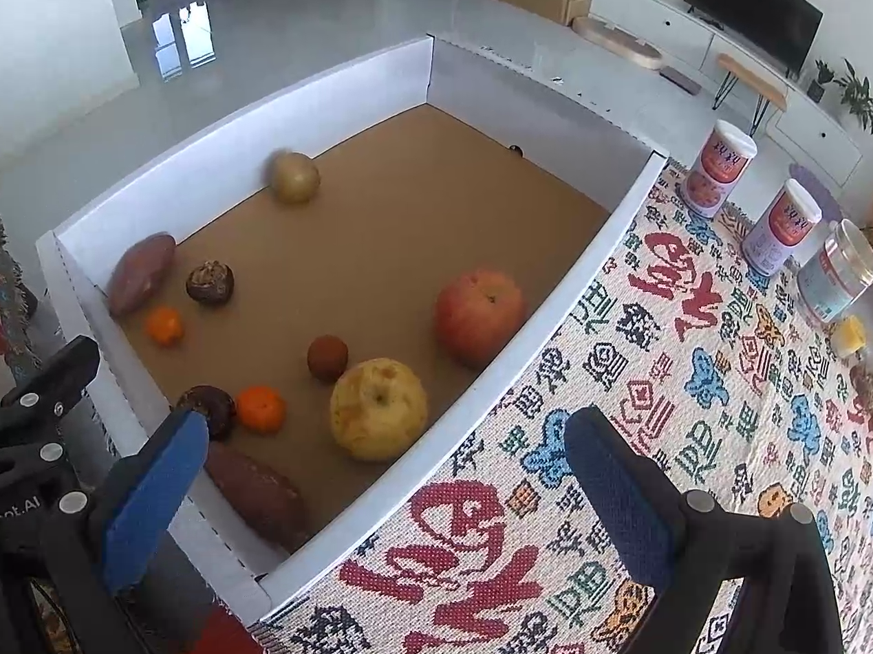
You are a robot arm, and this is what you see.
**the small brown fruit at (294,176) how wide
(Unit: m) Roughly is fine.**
Approx. 0.05 m

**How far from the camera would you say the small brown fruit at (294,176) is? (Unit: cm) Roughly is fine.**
Approx. 37 cm

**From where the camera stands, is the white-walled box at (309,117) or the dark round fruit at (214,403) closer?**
The dark round fruit

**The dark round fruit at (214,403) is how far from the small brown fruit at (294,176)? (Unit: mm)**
Approx. 215 mm

